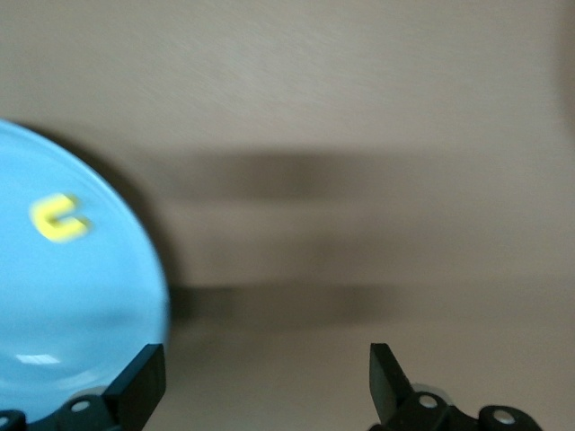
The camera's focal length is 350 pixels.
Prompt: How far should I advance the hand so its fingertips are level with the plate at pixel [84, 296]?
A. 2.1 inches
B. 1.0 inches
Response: A

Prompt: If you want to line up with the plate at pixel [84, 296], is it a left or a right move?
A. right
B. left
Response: B

